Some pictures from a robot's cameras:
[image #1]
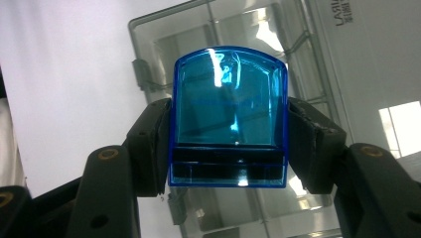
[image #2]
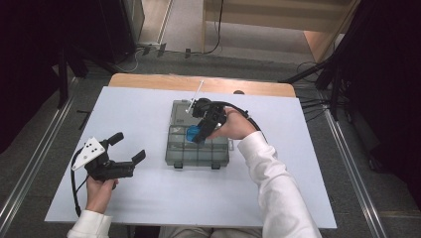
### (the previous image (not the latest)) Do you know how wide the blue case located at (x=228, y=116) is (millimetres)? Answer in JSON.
{"result_mm": 48}

